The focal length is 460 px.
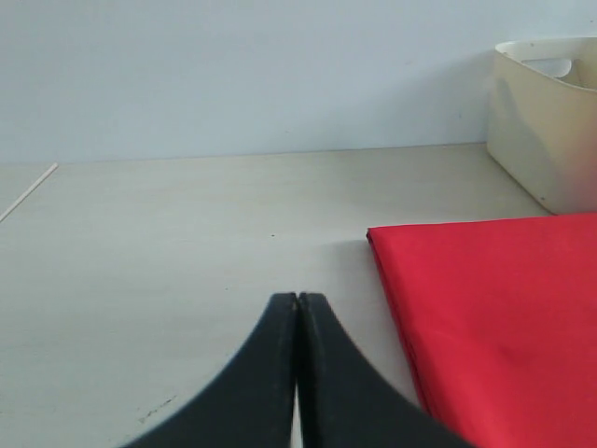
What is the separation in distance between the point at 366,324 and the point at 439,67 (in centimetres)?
40.8

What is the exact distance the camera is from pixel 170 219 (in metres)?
0.549

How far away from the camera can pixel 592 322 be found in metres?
0.340

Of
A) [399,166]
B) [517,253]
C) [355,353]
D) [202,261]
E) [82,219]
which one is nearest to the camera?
[355,353]

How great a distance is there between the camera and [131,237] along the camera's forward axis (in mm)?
519

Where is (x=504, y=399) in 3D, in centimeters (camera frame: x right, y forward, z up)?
(12.8, 28.6, -12.1)

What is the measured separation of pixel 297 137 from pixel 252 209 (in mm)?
175

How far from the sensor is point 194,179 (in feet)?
2.103

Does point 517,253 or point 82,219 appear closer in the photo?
point 517,253

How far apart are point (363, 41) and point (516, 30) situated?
20.1 cm

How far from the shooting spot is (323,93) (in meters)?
0.652

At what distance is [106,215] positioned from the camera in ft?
1.858

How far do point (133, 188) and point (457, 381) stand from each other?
48.4 centimetres

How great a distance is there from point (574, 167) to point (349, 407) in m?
0.490

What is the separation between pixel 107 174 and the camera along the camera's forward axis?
0.673 meters

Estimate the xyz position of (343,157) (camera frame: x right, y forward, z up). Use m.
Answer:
(0.070, 0.679, 0.068)

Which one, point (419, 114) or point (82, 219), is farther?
point (419, 114)

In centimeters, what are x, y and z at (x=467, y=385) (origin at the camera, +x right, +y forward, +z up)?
(10.8, 29.1, -11.5)

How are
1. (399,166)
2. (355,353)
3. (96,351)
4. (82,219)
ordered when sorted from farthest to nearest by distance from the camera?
(399,166) → (82,219) → (96,351) → (355,353)

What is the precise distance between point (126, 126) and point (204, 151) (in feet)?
0.382

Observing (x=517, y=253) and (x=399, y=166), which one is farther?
(x=399, y=166)

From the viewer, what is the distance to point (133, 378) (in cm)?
34.8

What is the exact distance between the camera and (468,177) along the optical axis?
0.598 metres
